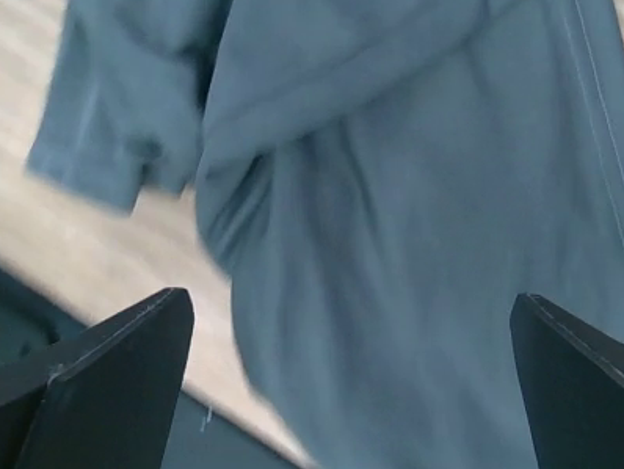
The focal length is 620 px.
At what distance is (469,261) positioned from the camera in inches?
9.57

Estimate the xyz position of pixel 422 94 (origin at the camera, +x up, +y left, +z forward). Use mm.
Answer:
(53, -42, 232)

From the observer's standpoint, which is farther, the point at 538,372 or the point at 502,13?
the point at 502,13

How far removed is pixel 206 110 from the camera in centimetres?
22.9

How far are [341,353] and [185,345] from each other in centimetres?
10.4

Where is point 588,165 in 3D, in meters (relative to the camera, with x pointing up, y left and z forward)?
(0.027, -0.107, 0.230)

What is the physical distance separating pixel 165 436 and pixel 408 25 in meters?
0.16

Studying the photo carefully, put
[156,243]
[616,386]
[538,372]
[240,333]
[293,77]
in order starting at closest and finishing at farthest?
1. [616,386]
2. [538,372]
3. [293,77]
4. [240,333]
5. [156,243]

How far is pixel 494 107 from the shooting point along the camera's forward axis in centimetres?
23.3

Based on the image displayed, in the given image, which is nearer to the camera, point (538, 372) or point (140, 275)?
point (538, 372)

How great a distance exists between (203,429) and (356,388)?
9.6 centimetres

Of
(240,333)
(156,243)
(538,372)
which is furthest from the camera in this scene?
(156,243)

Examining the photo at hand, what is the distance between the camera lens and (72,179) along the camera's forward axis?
26.7 cm

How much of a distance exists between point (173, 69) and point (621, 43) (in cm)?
16.9

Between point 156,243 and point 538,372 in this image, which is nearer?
point 538,372

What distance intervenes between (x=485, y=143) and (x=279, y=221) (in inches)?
3.36

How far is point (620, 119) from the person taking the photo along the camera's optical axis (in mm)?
225

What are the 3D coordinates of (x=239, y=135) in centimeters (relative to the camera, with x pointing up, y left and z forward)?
(3.6, 2.6, 22.5)

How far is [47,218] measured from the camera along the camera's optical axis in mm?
309

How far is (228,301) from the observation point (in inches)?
11.36

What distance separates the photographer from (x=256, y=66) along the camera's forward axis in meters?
0.22

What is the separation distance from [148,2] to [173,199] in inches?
3.44

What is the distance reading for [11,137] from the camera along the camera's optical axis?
307mm
